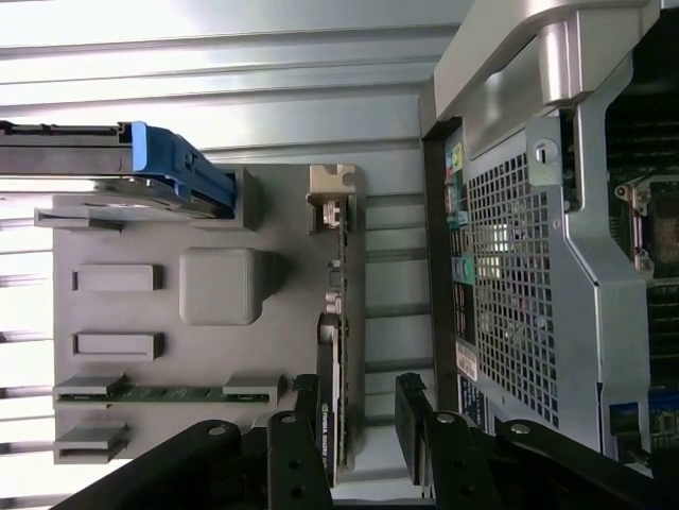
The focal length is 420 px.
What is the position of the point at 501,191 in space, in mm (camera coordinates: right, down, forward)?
(78, -33, 199)

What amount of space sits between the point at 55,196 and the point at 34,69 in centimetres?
21.4

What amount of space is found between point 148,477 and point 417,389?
83 mm

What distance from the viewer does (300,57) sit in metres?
0.296

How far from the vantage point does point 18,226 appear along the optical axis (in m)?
0.297

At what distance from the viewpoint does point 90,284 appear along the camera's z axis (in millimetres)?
279

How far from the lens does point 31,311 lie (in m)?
0.298

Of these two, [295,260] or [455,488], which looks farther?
[295,260]

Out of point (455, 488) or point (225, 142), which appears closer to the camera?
point (455, 488)

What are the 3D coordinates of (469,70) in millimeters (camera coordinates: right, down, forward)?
(60, -86, 189)

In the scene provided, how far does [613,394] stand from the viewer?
134mm

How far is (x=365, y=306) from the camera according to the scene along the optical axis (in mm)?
302

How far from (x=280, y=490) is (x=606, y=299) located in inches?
4.55

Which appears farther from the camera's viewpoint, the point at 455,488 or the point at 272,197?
the point at 272,197

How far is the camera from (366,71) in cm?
29.7

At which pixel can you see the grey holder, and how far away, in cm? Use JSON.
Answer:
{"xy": [138, 244], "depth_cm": 28.9}

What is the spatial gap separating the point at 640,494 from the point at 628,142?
0.912 feet

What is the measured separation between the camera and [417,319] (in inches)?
11.88
